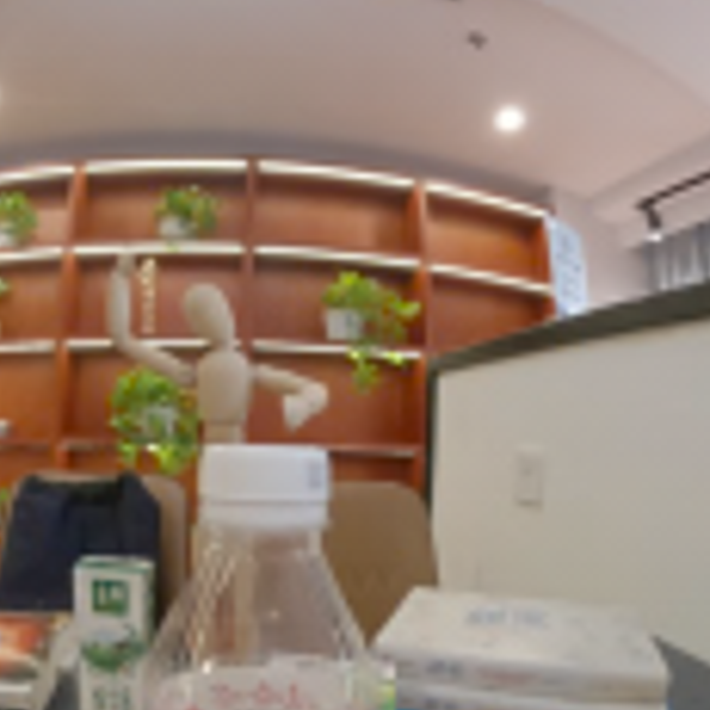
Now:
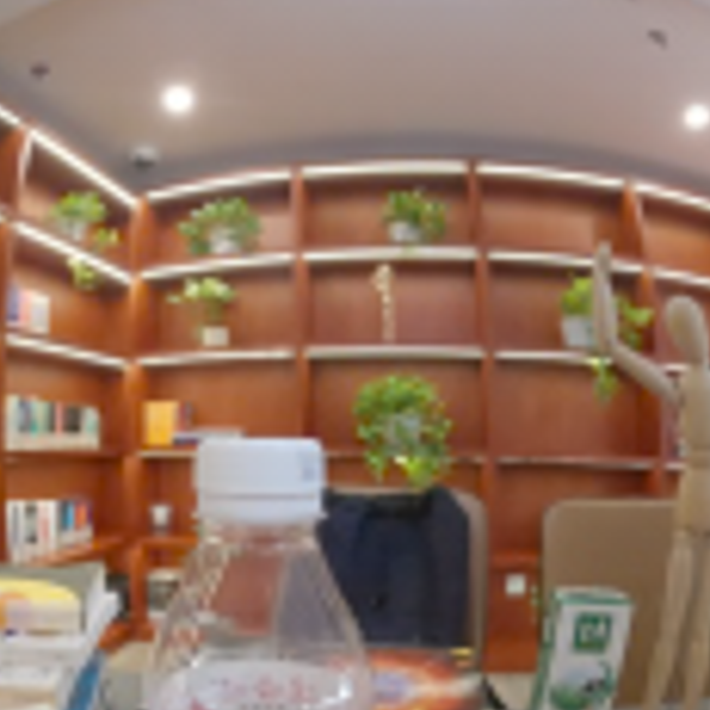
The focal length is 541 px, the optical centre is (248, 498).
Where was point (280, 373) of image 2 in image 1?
[44, 365]
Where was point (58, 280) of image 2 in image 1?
out of view
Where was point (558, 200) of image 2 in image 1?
[340, 198]
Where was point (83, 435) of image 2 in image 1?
out of view
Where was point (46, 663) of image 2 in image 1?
out of view
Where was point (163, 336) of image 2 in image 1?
out of view
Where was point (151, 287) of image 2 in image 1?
out of view
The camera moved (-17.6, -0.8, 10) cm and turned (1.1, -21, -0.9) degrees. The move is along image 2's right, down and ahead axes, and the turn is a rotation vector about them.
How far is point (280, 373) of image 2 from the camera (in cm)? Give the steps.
Match in image 1: (44, 365)
Lens distortion: too large to triangulate
Estimated depth ≈ 240.7 cm
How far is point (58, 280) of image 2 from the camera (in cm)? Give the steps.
Match in image 1: out of view, so can't triangulate
Estimated depth ≈ 220.6 cm
